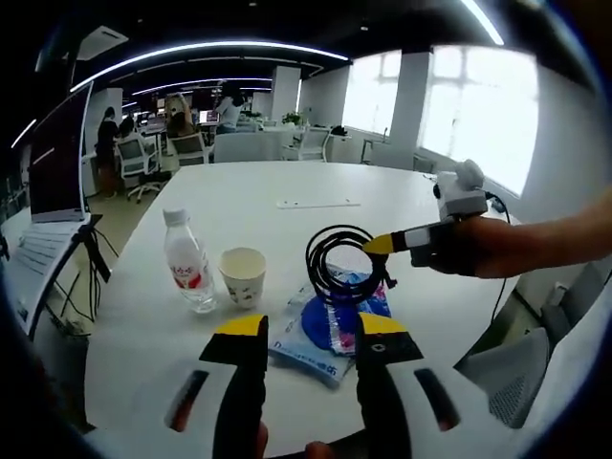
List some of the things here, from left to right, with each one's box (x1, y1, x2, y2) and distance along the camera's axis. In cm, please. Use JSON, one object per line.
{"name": "clear plastic bottle", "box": [164, 208, 216, 314], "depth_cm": 21.1}
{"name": "gray office chair", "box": [169, 133, 210, 166], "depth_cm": 198.4}
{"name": "gray office chair", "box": [214, 133, 269, 164], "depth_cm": 112.5}
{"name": "white paper cup", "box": [219, 248, 266, 309], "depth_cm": 29.1}
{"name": "blue plastic packet", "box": [269, 313, 353, 389], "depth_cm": 23.2}
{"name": "gray office chair", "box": [282, 127, 331, 162], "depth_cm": 261.2}
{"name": "green potted plant", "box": [282, 112, 302, 125], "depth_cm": 340.0}
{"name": "gray office chair", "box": [370, 142, 414, 170], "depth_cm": 171.9}
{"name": "gray office chair", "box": [413, 154, 436, 173], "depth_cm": 230.0}

